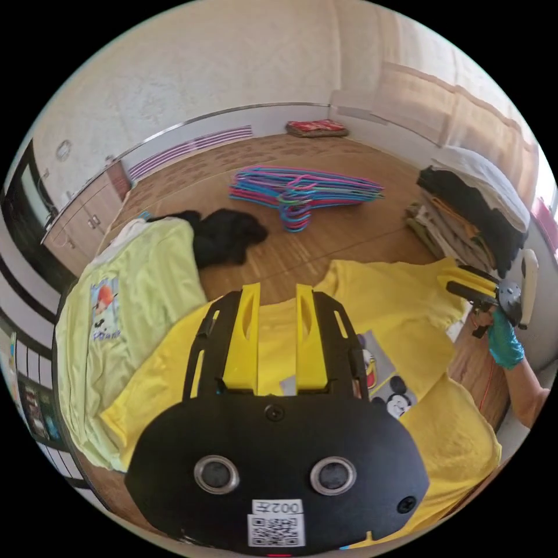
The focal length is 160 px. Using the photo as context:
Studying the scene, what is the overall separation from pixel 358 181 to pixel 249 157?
3.113ft

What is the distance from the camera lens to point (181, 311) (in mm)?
275

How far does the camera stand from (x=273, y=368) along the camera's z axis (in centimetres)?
26.3

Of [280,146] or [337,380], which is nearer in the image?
[337,380]

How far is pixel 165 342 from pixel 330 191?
1.878 ft

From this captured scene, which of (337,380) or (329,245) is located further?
(329,245)

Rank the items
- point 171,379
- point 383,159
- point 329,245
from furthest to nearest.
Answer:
1. point 383,159
2. point 329,245
3. point 171,379

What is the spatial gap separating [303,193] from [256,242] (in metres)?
0.185

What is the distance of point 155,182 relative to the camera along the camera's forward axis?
1.037 m

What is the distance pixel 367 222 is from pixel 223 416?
63.0 cm

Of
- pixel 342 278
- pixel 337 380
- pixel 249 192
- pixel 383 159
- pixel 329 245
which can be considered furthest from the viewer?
pixel 383 159

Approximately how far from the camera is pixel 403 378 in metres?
0.235

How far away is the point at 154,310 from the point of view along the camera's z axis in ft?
0.973

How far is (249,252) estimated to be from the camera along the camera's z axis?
0.443m

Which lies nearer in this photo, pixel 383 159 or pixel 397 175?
pixel 397 175

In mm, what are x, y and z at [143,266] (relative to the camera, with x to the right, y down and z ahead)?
(-319, -40, 297)

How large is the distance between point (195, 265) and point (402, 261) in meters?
0.575

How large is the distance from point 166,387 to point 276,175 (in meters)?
0.615

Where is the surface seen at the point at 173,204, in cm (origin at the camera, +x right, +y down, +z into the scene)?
(-56.5, -41.3, 68.9)

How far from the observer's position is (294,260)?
0.421m

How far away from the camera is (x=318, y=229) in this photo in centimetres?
48.9

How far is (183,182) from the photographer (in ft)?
2.846

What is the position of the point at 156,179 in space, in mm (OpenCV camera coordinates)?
(-1191, -991, 1084)
